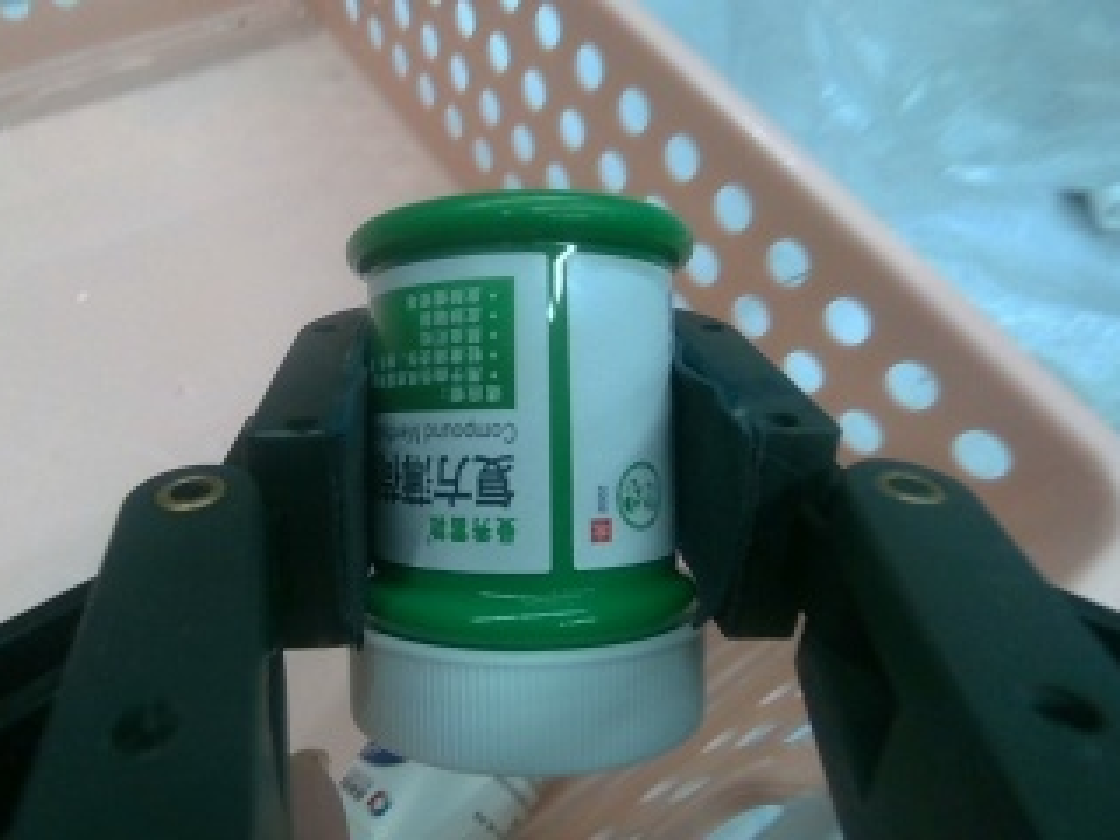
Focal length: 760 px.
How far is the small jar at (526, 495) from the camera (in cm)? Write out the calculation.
Actual size ≈ 6.2 cm
Opposite edges: (526, 194), (526, 775)
Size in the image = 775 - 194 = 581 px
Depth = focal length * actual size / size in the image = 760 * 6.2 / 581 = 8.1 cm
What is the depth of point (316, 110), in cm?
24.1
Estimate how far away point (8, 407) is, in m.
0.18
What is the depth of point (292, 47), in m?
0.25
